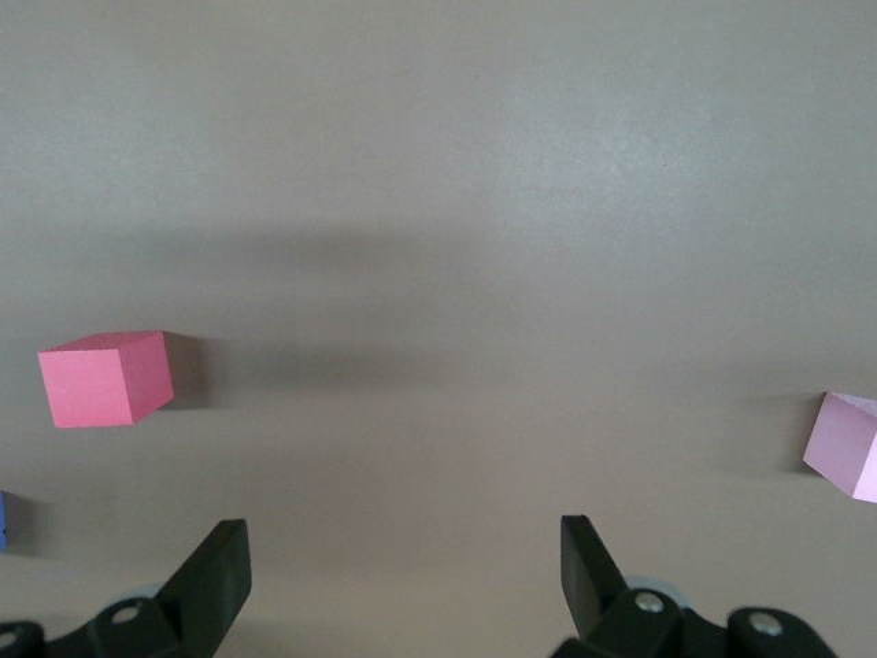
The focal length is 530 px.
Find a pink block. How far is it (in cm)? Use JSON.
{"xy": [847, 446], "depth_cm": 39.1}
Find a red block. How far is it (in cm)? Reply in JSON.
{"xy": [108, 379], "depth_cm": 38.1}
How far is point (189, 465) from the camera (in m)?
0.46
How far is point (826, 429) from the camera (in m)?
0.41
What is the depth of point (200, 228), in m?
0.41
